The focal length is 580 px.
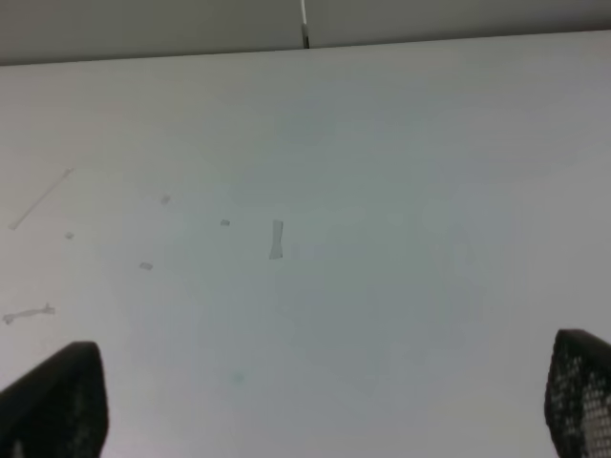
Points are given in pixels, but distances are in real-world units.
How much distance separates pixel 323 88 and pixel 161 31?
188 mm

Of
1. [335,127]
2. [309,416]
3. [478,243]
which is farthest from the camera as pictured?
[335,127]

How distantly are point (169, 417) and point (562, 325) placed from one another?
10.87 inches

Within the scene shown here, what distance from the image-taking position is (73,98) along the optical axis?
0.637m

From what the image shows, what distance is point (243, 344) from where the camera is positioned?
422 millimetres

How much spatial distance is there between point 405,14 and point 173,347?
1.341ft

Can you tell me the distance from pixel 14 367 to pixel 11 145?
0.870ft

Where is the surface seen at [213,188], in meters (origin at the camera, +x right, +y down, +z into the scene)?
(-0.085, -0.037, 0.523)

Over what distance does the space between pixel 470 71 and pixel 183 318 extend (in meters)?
0.381

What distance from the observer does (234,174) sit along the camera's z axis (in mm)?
535

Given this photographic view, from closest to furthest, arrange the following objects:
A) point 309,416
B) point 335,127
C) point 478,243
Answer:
1. point 309,416
2. point 478,243
3. point 335,127

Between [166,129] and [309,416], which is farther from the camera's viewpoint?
[166,129]

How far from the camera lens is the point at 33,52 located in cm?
66.2

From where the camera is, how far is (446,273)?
44.3 centimetres

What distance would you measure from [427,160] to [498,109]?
0.320 feet

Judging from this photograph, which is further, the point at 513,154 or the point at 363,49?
the point at 363,49

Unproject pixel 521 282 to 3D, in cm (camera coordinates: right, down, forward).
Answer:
(15.8, 3.9, 43.2)

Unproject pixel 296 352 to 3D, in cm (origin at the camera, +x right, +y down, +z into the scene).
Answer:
(-0.8, 8.7, 41.3)

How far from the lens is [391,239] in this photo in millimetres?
470

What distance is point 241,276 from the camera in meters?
0.461

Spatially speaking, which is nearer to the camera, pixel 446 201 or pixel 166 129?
pixel 446 201

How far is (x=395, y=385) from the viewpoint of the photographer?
1.280 feet

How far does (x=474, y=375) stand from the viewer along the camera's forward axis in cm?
39.0
